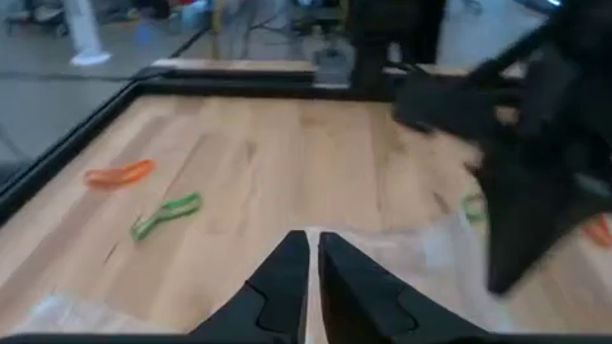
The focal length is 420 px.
does the surface at x=119, y=166 exceed 300 mm in distance from the camera
Yes.
what depth is the surface at x=116, y=244 at
In millimeters, please.
Relative to the camera, the surface at x=116, y=244 sits at a depth of 361 mm.
Can you tell how far the surface at x=569, y=70 is from the camera (millimeters)?
The surface at x=569, y=70 appears at a camera distance of 233 mm.
What distance separates the surface at x=160, y=5 from the camera (millimeters)?
Looking through the camera, the surface at x=160, y=5 is about 3803 mm away.
Assess if the surface at x=323, y=229 is at a larger distance from the camera than the surface at x=31, y=26.
No.
I want to know how far the surface at x=30, y=92 is from the camera. In millimeters, please.
Measured from the camera, the surface at x=30, y=92 is 2629 mm away.
